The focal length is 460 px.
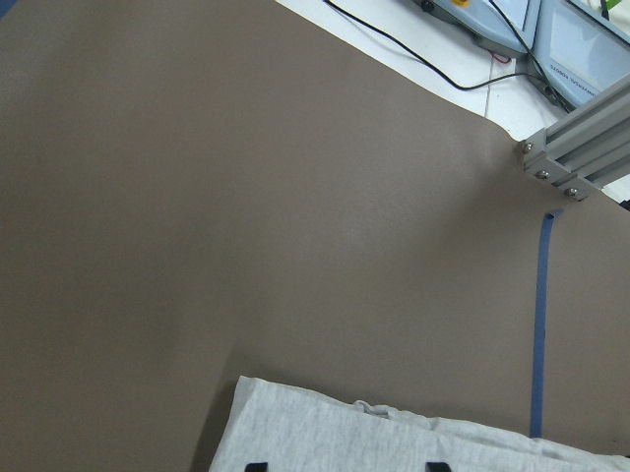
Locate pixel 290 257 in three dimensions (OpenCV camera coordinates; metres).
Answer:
(-0.015, 0.011, 0.273)

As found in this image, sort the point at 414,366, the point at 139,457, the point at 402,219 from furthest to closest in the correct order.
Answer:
the point at 402,219
the point at 414,366
the point at 139,457

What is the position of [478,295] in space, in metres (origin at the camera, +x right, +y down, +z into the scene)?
(0.114, 0.040, 0.320)

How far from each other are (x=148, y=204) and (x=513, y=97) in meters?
0.525

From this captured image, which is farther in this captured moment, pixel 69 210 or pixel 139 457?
pixel 69 210

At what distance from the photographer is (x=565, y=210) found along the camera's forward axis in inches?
15.36

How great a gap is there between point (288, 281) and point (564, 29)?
2.098 ft

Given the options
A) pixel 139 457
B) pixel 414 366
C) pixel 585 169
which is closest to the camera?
pixel 139 457

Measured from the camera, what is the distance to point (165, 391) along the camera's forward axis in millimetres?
221

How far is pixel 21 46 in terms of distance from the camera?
25.2 centimetres

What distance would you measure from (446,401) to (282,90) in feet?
0.753

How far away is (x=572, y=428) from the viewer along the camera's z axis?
312 mm

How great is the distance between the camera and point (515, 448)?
282mm

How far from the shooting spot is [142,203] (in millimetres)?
249

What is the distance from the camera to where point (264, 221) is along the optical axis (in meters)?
0.274

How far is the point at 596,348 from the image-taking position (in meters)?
0.347

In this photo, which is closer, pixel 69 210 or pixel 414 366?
pixel 69 210

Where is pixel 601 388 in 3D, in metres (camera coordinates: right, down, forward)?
(0.211, 0.111, 0.335)

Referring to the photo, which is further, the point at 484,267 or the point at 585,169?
the point at 585,169

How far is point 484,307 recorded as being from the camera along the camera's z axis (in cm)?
31.9

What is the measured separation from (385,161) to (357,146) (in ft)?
0.077

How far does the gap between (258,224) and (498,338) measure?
182mm

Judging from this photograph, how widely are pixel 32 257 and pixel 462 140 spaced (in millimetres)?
309
